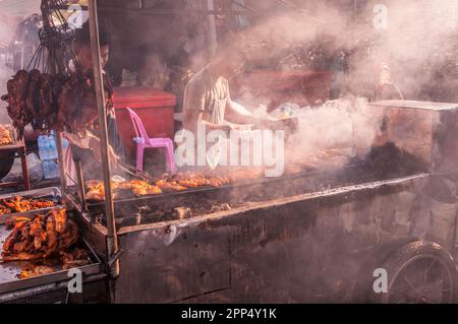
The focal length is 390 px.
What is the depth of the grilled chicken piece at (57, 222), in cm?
343.2
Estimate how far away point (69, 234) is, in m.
3.33
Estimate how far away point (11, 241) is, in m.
3.25
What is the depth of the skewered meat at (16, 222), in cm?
382.6
